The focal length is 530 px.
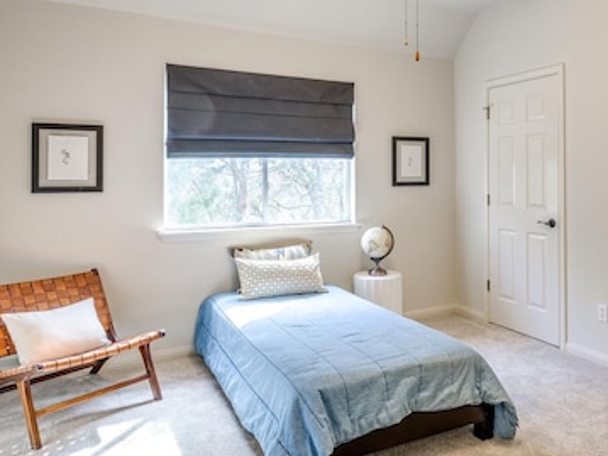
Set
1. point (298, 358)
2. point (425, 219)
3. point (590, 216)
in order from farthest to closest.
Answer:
1. point (425, 219)
2. point (590, 216)
3. point (298, 358)

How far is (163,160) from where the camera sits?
12.6 ft

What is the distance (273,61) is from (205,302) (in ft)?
6.05

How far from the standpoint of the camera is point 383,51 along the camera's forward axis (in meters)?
4.36

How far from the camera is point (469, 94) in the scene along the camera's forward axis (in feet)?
14.4

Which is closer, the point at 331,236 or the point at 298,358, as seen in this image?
the point at 298,358

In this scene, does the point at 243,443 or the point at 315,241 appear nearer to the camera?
the point at 243,443

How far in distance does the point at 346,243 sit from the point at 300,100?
121 centimetres

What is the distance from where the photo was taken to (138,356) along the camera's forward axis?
388cm

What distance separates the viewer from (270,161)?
13.8 ft

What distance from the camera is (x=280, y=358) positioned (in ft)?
8.52

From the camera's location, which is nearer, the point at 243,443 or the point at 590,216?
the point at 243,443

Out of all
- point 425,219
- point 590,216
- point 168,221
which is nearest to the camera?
point 590,216

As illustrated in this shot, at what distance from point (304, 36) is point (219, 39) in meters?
0.66

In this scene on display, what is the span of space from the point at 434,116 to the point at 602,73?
5.40 ft

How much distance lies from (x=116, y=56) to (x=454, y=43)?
2729mm

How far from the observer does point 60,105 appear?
357 centimetres

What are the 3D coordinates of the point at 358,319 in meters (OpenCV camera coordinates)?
(0.33, 0.52, 3.08)

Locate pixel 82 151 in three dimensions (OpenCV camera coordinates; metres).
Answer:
(-1.40, -0.51, 3.62)

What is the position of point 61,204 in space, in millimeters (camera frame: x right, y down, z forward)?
(-1508, -174, 3633)

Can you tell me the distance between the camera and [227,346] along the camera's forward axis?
3.20 metres

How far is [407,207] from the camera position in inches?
179

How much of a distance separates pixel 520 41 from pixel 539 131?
0.74 m
